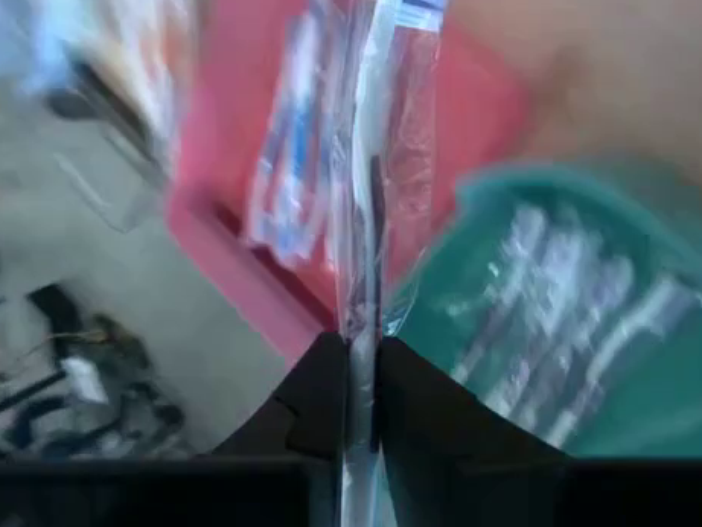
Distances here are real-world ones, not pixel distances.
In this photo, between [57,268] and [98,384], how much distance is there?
30.38 inches

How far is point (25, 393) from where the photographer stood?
9.134 feet

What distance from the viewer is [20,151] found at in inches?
103.12

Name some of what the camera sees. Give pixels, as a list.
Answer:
- wrapped toothbrush (373, 174)

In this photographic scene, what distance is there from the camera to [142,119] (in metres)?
0.478

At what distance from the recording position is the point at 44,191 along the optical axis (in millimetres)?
2639

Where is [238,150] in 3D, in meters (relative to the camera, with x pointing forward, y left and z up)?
(0.405, 0.094, 0.094)

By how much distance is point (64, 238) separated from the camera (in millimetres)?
2730

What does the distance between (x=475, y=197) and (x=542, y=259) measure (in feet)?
0.173

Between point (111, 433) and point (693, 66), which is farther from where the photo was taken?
point (111, 433)

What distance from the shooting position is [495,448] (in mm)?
62

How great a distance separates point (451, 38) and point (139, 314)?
2590mm

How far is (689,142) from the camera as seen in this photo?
0.794 feet

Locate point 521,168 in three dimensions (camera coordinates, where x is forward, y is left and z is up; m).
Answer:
(0.267, -0.089, 0.050)

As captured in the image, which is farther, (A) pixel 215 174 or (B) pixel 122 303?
(B) pixel 122 303

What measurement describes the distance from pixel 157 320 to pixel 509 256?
2.436 metres

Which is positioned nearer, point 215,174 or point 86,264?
point 215,174

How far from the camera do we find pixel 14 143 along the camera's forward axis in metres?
2.635
